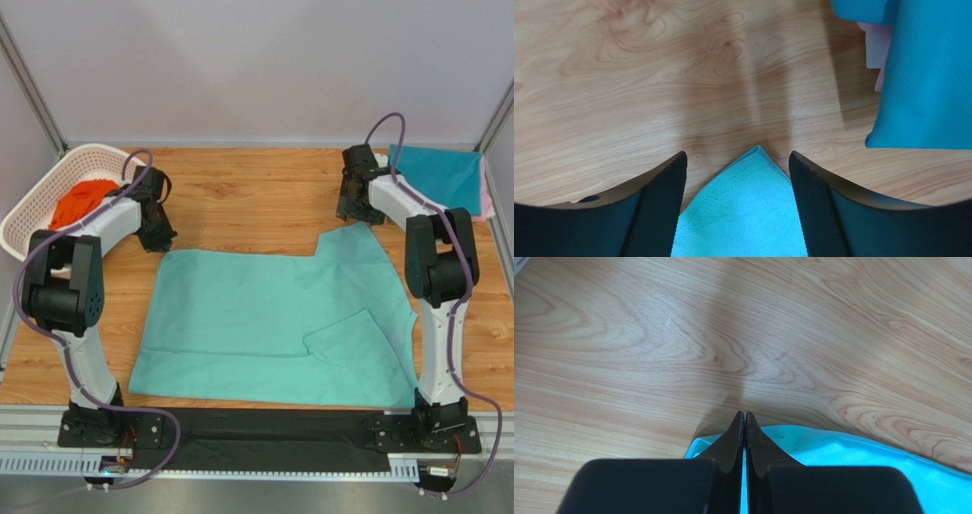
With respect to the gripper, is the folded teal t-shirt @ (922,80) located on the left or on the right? For alignment with the folded teal t-shirt @ (922,80), the direction of travel is right.
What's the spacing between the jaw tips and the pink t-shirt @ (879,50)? The separation between the fingertips and the pink t-shirt @ (879,50) measures 10.1 centimetres.
